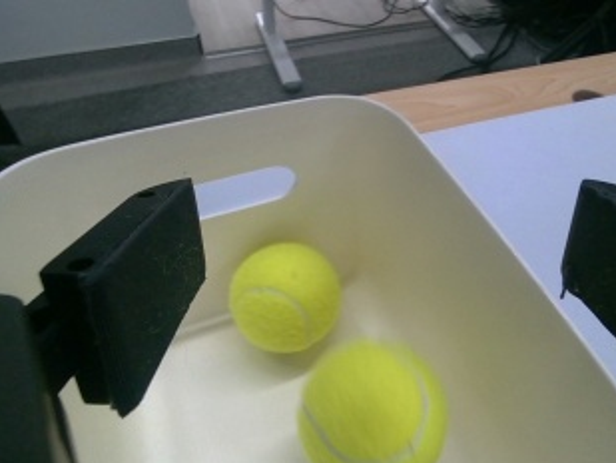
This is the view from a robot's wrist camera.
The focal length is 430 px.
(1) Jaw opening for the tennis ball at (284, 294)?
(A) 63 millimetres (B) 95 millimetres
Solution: (A) 63 millimetres
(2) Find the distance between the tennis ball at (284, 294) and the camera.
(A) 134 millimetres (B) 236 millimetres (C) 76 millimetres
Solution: (B) 236 millimetres
